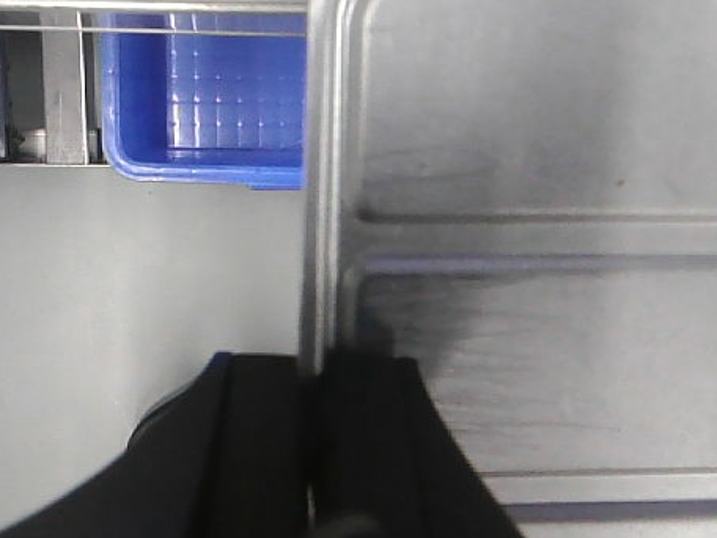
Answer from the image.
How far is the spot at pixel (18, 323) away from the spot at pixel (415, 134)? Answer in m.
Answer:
about 0.873 m
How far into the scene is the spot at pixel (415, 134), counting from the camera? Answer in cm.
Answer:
about 12.0 cm
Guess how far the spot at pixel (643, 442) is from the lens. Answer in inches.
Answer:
about 5.6 in
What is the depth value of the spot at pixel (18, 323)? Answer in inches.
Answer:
about 34.9 in
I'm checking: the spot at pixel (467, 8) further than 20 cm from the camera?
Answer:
no
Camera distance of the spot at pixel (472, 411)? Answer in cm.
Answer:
about 13.7 cm
